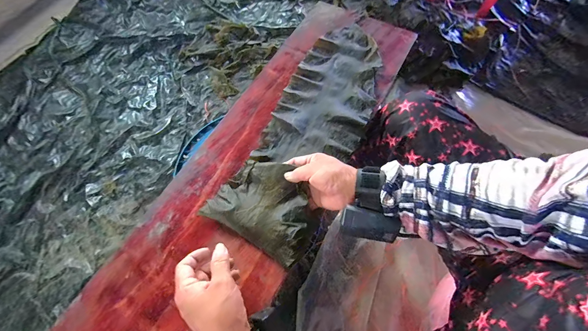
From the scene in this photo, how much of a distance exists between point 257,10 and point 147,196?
3.173ft

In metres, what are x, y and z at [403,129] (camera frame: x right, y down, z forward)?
(0.191, -0.063, 0.463)

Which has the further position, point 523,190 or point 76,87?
point 76,87

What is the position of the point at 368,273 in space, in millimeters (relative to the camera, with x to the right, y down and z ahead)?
(210, 306, 753)

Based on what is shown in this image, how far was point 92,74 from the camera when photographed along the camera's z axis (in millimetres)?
1060

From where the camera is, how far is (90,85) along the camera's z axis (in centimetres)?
102.6

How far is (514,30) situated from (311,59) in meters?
1.136

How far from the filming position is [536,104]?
1.005 m

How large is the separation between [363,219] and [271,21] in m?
1.183

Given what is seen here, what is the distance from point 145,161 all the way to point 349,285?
767 millimetres

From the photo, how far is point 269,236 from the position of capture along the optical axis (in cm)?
40.4

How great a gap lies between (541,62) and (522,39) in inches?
5.32

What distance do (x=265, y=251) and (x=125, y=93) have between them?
3.175 feet

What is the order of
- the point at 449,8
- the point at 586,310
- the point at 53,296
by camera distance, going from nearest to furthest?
the point at 586,310 < the point at 53,296 < the point at 449,8

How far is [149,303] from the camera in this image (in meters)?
0.384

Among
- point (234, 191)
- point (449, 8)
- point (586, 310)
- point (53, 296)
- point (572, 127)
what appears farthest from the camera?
point (449, 8)

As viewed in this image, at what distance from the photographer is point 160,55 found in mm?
1111

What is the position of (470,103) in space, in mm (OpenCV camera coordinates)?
(669, -235, 1011)

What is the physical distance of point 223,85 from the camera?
3.468 feet

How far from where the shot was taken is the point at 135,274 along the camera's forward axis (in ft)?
1.316

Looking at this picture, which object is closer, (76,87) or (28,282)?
(28,282)

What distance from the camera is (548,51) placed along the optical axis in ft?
3.542

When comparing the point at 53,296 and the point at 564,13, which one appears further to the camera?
the point at 564,13
